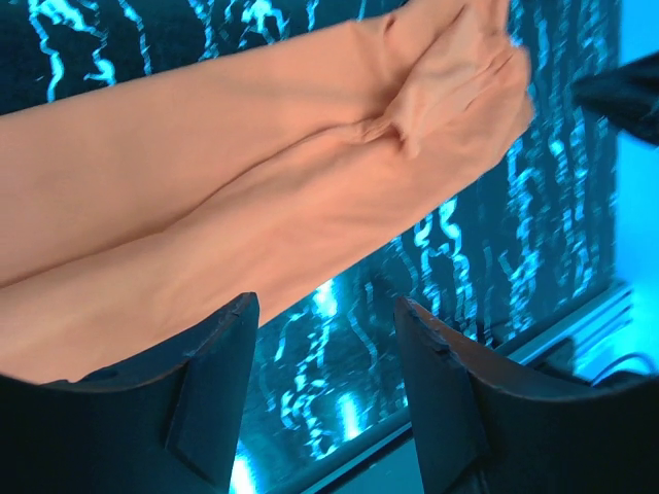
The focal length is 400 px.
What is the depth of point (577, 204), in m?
0.575
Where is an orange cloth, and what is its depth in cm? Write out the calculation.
Position in the image: (166, 195)
Edges: (219, 59), (289, 304)
Size in the image = sqrt((289 - 219)^2 + (304 - 59)^2) = 255 px
Real size: about 18.9 cm
Depth = focal length * real size / size in the image = 400 * 18.9 / 255 = 29.6 cm
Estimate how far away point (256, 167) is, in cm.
29.8
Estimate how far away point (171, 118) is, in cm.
26.6
